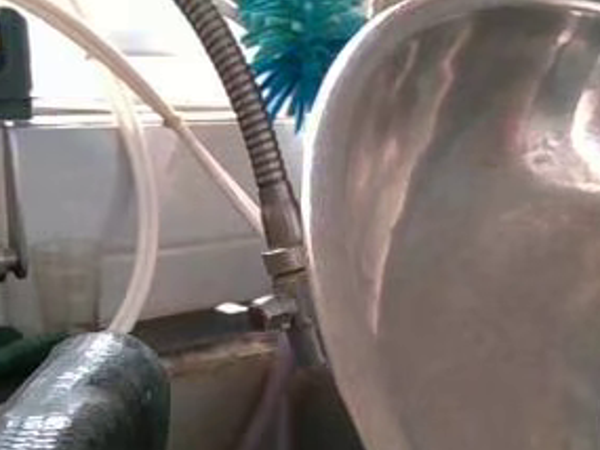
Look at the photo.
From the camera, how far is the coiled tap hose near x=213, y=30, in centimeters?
34.2 cm

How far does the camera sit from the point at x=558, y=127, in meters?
0.183 m

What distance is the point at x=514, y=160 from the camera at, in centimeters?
17.5 cm

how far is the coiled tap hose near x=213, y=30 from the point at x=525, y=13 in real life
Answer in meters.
0.193 m

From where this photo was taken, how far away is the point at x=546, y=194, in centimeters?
17.5 cm

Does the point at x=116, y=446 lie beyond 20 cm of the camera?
no

